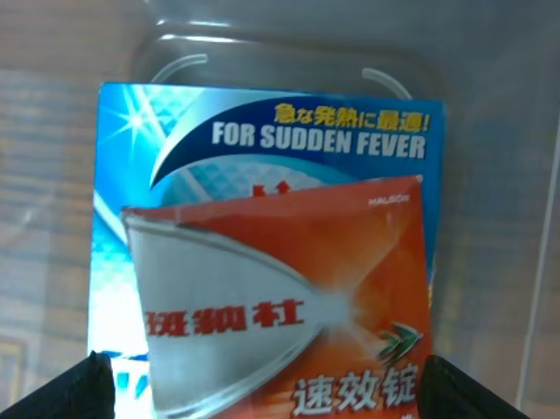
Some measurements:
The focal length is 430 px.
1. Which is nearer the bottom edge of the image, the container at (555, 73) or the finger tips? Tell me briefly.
The finger tips are closer to the bottom edge than the container at (555, 73).
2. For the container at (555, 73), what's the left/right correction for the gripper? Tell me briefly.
10.1 cm to the right, approximately.
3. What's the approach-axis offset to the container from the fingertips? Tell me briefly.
8.7 cm more.
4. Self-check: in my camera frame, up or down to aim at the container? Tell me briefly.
Up, toward the container.
